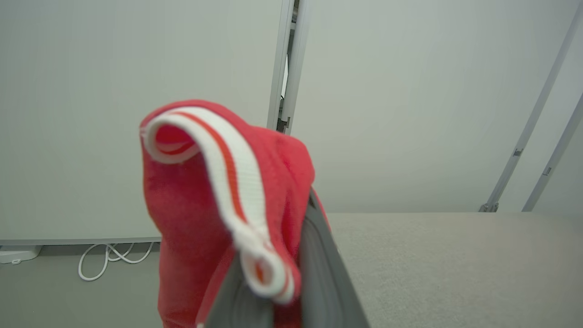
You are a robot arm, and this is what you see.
camera-to-surface at (106, 195) distance	611mm
est. distance the surface at (300, 84) to the surface at (506, 152)	975mm
the surface at (506, 152) depth	928mm
